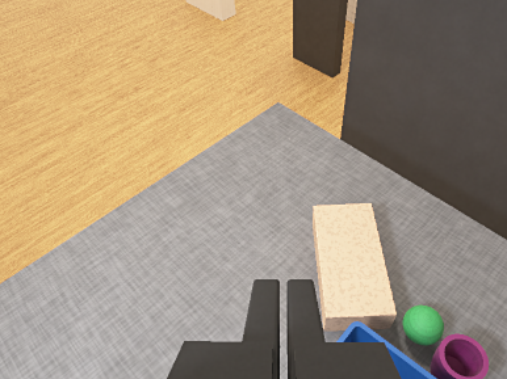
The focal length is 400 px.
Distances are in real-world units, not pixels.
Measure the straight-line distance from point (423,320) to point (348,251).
4 inches.

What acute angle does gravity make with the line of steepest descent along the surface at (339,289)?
90°.

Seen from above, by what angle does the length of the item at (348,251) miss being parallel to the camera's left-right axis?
90°.

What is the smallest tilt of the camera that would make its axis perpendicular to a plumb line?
50°.

